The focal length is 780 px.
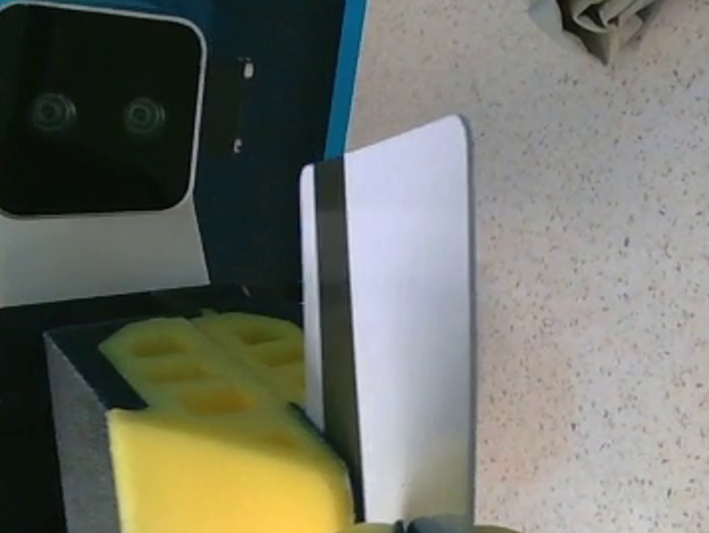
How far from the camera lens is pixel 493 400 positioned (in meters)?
0.489

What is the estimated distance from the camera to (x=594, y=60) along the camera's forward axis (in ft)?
1.295

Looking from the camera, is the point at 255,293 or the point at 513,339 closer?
the point at 255,293

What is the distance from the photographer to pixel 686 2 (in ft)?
1.199

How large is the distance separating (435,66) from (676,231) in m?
0.284

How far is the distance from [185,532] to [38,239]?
83 millimetres

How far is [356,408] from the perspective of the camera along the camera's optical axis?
99 millimetres

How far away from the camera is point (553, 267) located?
44.5 cm

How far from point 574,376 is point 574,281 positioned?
0.173 feet

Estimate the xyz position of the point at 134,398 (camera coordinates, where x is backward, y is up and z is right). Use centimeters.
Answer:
(-12.0, -2.0, -3.3)

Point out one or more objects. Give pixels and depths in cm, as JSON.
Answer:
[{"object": "card", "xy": [408, 325], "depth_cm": 8.3}]

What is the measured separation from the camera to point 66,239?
0.562 ft

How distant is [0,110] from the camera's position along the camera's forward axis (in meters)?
0.154

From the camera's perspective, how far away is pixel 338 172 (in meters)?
0.100

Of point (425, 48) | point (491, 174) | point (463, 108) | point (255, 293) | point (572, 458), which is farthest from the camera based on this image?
point (425, 48)

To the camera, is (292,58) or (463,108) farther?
(292,58)

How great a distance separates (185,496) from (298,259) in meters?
0.722

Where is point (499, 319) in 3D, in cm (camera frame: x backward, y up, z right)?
(-48.9, -3.3, 9.3)
